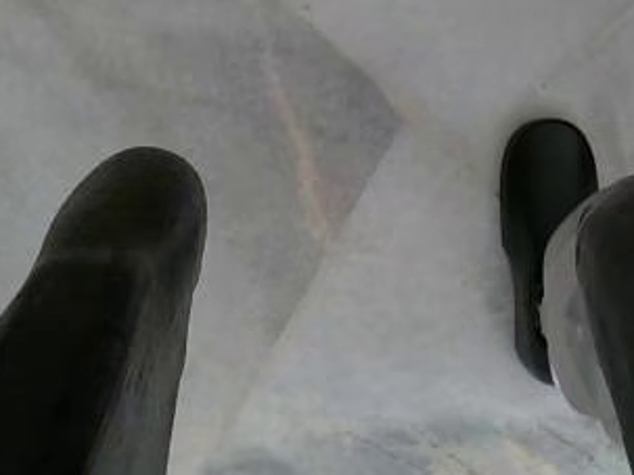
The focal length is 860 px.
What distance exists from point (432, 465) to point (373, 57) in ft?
1.04

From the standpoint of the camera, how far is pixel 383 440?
26.34 inches

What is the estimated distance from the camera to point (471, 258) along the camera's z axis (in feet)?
2.10

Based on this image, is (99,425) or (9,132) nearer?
(99,425)

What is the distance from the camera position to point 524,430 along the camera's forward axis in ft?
2.16

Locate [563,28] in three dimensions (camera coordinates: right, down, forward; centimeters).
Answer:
(18.0, -15.2, 60.7)

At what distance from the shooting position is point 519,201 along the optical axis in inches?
24.22

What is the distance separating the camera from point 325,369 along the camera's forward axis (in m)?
0.66

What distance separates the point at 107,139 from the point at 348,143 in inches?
7.30

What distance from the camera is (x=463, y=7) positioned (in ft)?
2.00

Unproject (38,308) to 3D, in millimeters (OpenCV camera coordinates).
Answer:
(-23, 6, 70)

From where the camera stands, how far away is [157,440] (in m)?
0.09

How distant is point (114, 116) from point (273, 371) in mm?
232

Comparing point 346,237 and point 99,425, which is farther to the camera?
point 346,237

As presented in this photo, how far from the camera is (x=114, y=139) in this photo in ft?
2.14

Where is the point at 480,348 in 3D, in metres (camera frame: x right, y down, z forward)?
(0.124, 0.084, 0.651)

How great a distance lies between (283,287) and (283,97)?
0.476ft

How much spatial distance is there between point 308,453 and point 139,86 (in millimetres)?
313

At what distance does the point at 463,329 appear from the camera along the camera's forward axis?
649 millimetres

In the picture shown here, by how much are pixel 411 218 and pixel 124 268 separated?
0.57m
